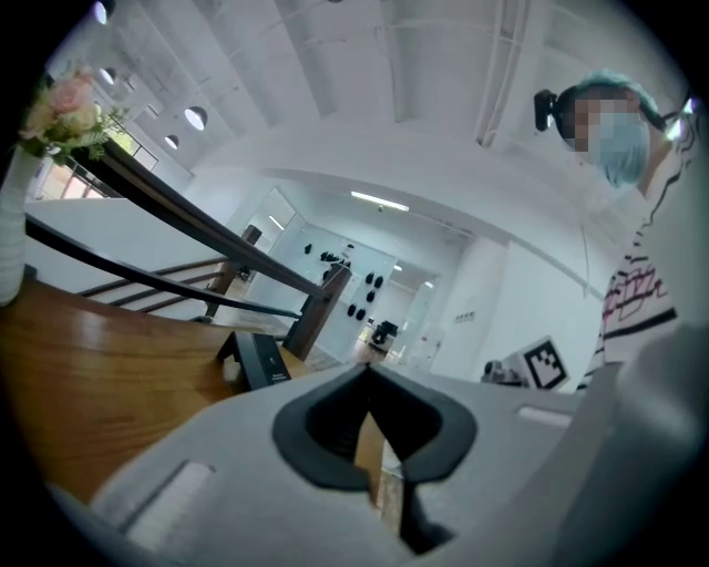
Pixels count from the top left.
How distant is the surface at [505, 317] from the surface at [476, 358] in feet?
Roughly 1.3 ft.
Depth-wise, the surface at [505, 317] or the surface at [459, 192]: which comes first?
The surface at [505, 317].
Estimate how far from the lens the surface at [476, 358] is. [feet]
Roughly 3.7 ft.
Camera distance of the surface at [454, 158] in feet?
Roughly 5.0 ft.
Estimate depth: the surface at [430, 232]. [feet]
Roughly 11.4 ft.
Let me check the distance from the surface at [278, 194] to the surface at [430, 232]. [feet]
Roughly 11.8 ft.
